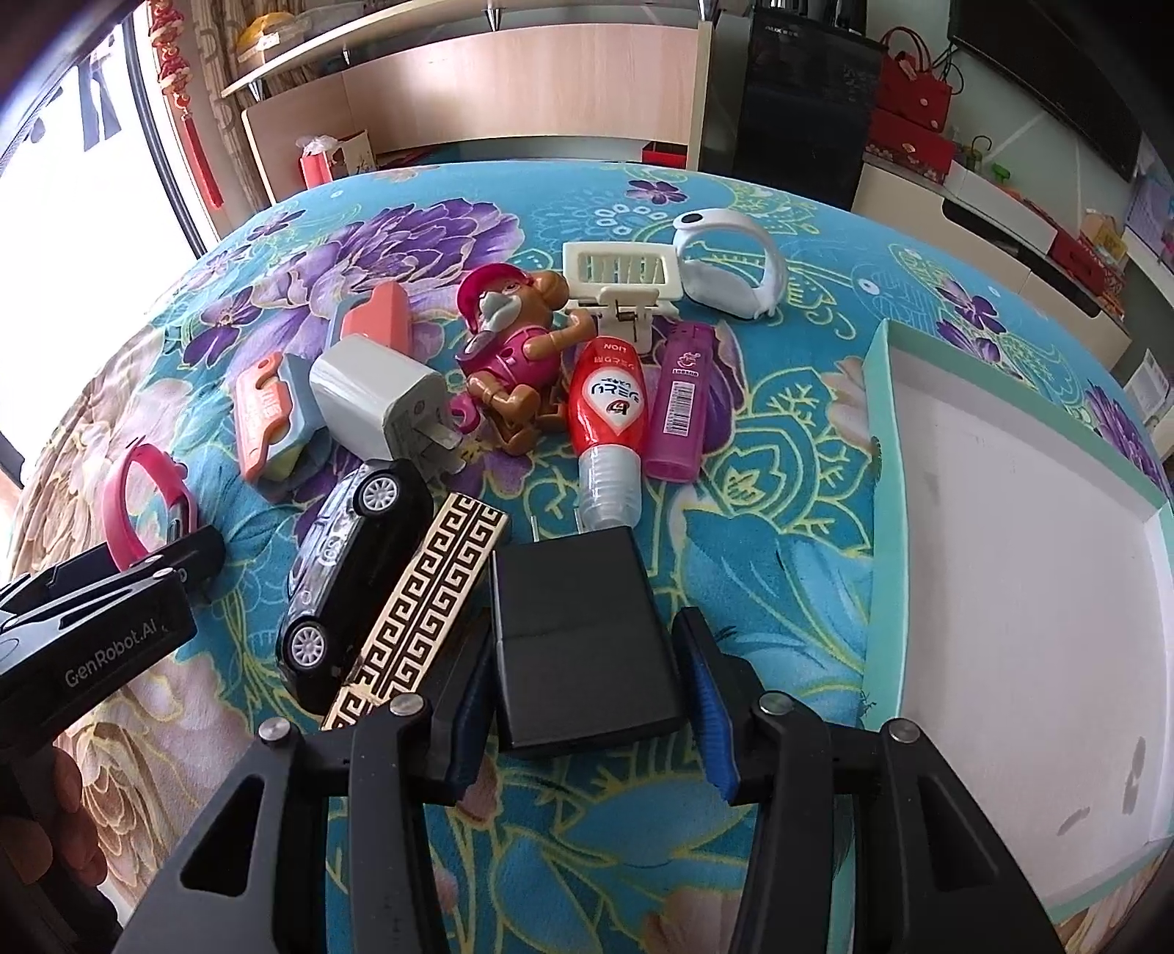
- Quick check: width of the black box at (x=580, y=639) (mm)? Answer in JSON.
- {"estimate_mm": 38}
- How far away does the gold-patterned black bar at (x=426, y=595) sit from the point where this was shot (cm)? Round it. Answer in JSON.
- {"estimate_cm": 11}
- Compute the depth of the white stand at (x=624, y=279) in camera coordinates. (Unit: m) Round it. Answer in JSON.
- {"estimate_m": 0.17}
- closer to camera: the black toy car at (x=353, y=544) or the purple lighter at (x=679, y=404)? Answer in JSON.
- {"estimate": "black toy car"}
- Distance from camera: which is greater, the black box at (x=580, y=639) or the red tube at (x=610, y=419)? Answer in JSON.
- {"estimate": "red tube"}
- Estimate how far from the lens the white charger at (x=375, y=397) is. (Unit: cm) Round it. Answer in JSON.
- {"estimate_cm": 12}
